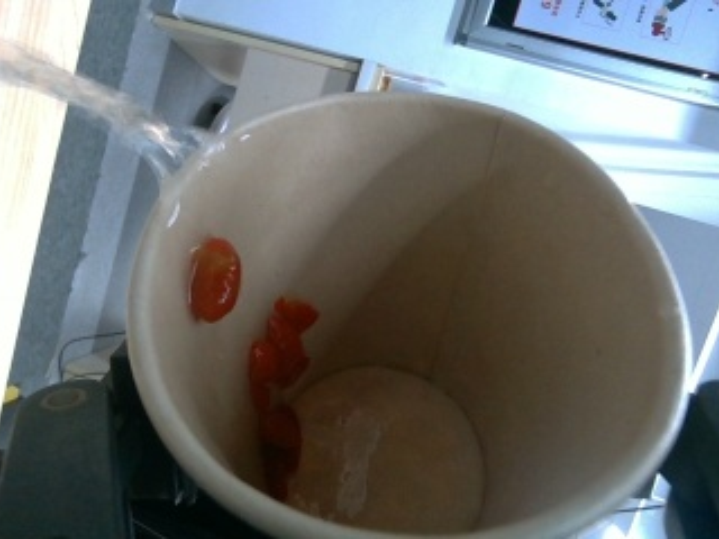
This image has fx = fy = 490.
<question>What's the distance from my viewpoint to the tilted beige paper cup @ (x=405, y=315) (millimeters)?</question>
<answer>163 mm</answer>
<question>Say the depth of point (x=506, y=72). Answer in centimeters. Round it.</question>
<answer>137 cm</answer>
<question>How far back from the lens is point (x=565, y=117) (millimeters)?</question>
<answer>1421 mm</answer>
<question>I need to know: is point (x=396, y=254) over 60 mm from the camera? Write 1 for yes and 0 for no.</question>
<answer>1</answer>
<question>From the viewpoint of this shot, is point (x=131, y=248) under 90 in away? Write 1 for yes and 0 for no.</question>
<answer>1</answer>
